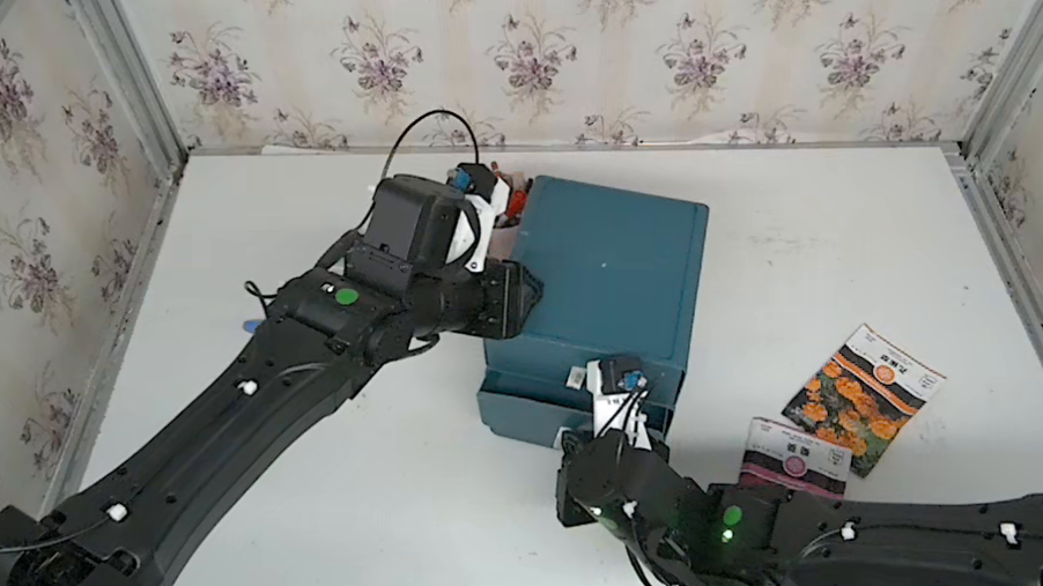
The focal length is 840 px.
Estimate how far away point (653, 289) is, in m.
0.80
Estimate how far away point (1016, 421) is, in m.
0.96
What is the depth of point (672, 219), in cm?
86.3
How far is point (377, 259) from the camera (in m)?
0.61
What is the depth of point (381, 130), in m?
1.24
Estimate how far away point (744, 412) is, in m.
0.96
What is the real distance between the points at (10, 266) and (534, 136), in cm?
68.0
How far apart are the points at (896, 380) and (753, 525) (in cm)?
47.3
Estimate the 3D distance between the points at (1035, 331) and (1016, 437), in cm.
17.8
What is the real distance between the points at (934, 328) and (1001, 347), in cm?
8.2
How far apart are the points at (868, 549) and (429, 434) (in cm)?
51.3
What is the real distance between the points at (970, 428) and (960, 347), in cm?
11.6
